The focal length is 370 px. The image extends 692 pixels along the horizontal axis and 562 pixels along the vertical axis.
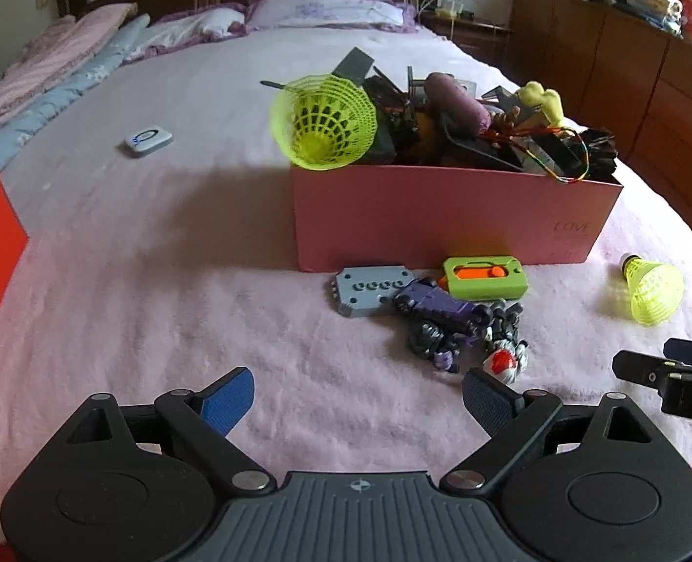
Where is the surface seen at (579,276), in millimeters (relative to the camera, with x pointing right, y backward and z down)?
(216, -290, -5)

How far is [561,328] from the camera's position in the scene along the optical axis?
250 mm

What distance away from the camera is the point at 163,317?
0.25 metres

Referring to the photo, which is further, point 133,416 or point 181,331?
point 181,331

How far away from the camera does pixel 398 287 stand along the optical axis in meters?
0.27

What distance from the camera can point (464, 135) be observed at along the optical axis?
25.2 cm

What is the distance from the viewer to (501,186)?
23.8 centimetres

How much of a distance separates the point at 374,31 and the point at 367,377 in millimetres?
1393

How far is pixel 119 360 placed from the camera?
22.2cm

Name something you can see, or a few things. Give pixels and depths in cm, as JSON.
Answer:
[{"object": "shuttlecock", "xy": [325, 122], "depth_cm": 20.9}, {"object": "bed", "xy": [157, 254], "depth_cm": 29.6}, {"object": "green case", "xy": [486, 277], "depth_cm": 27.2}, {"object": "pink box", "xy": [450, 215], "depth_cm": 25.4}]

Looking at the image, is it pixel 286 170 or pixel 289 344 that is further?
pixel 286 170

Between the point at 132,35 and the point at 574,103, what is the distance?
1968 millimetres

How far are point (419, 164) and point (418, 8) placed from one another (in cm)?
177.1

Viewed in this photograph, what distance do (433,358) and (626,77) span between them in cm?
153.3

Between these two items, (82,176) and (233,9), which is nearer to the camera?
(82,176)

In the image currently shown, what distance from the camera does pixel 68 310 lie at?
9.81 inches

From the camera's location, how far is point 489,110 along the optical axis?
0.28 meters

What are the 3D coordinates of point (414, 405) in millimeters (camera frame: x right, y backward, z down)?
(42, -212, 76)
